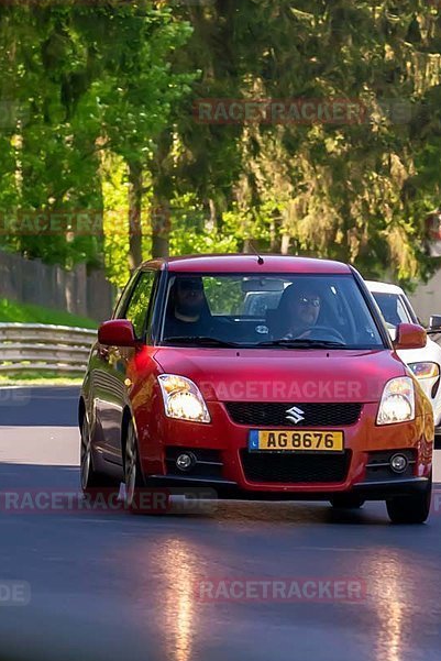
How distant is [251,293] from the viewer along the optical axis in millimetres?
16333

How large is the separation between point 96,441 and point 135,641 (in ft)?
23.4

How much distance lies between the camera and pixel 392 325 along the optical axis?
24.1 meters

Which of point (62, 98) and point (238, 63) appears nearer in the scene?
point (62, 98)

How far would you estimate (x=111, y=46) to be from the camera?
4707 centimetres

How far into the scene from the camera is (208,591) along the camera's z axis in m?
11.4

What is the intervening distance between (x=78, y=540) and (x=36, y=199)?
150 feet

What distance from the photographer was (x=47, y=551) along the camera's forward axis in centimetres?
1308

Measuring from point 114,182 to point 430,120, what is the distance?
15077 millimetres

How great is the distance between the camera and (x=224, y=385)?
14973mm

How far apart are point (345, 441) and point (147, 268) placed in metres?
2.81

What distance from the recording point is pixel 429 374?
22.9 meters

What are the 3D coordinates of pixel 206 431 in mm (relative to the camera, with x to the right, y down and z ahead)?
(-90, 638, 14943)

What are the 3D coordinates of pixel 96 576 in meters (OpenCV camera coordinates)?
(-0.62, 1.24, 11.88)

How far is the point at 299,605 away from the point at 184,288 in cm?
558

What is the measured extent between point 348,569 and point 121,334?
12.2 feet

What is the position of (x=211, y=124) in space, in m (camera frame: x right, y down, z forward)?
(-0.21, -4.88, 56.52)

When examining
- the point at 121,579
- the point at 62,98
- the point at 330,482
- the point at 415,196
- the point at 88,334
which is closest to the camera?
the point at 121,579

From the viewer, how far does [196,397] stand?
15000 millimetres

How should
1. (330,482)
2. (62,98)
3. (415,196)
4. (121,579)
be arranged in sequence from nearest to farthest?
1. (121,579)
2. (330,482)
3. (62,98)
4. (415,196)

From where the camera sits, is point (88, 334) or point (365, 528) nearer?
point (365, 528)

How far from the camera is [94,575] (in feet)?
39.1

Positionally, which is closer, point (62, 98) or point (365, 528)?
point (365, 528)
